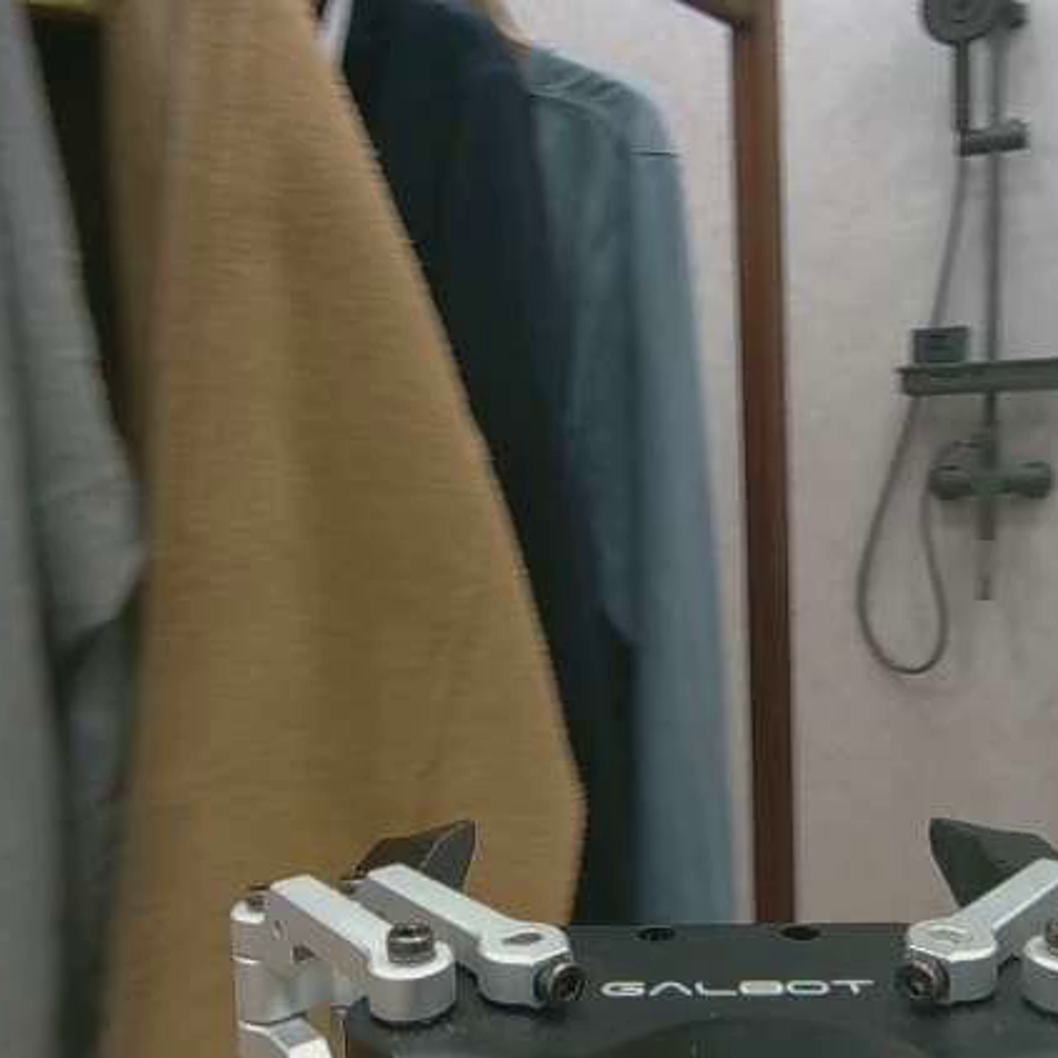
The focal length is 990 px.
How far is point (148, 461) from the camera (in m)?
0.328
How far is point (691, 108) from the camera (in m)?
1.707
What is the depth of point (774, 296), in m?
0.935
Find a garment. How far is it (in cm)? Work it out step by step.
Pixel: (346, 689)
Opposite edges: (147, 599), (532, 603)
Size in the image = sqrt((532 - 147)^2 + (603 - 599)^2) = 385 px
True size: about 13.2 cm
Depth = focal length * true size / size in the image = 990 * 13.2 / 385 = 33.9 cm
